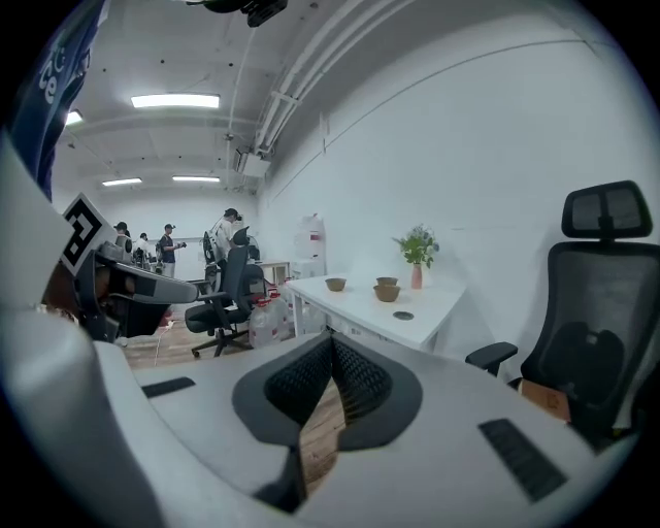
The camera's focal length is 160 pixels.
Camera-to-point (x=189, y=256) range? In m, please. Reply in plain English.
3.86 meters or so.
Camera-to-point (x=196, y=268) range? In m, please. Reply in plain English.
3.98 meters or so.
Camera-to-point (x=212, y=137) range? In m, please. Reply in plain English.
2.48 meters or so.
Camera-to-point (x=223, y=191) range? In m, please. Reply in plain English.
4.54 meters or so.
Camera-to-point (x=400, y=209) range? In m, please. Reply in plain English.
0.96 meters or so.
